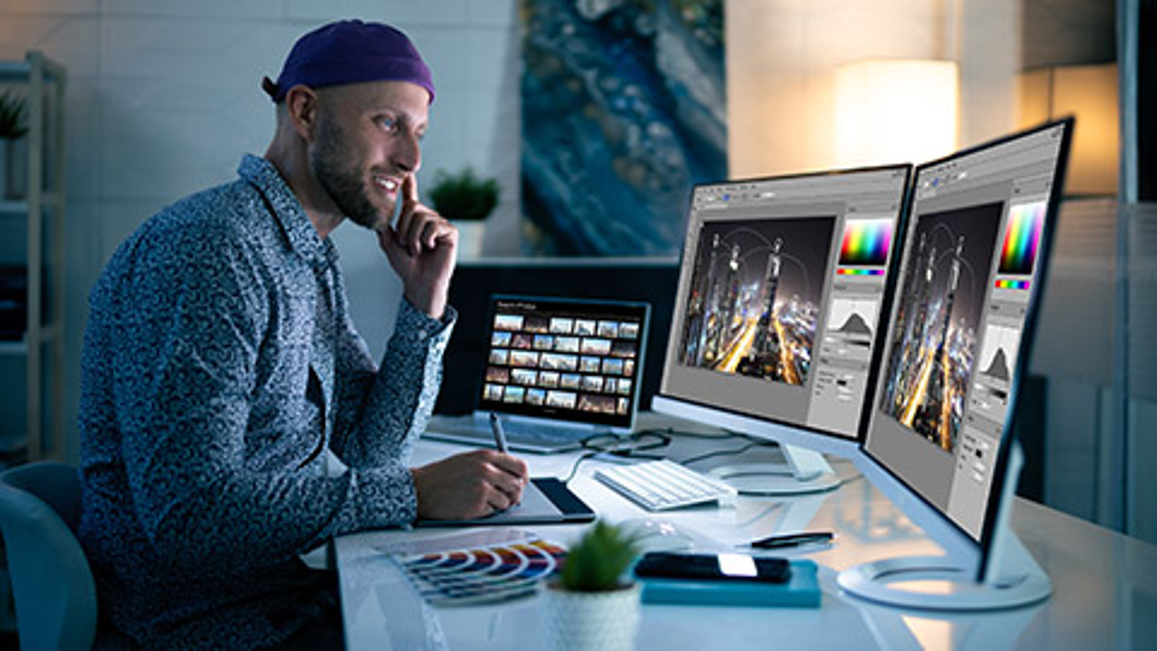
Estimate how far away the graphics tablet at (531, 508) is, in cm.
158.6
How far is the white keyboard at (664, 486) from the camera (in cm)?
174.4
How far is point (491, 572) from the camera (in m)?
1.27
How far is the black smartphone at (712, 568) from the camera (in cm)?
122.9
